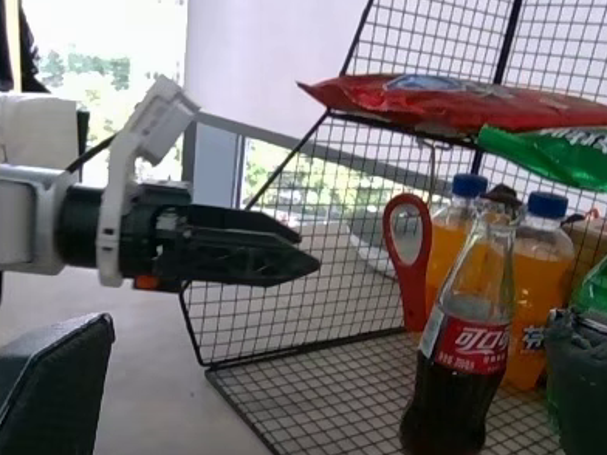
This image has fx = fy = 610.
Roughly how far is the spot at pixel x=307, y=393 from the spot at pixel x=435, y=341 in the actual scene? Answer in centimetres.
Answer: 12.7 centimeters.
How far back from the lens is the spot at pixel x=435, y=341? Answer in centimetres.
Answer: 36.8 centimeters.
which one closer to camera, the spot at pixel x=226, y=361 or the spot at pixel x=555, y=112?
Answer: The spot at pixel x=555, y=112.
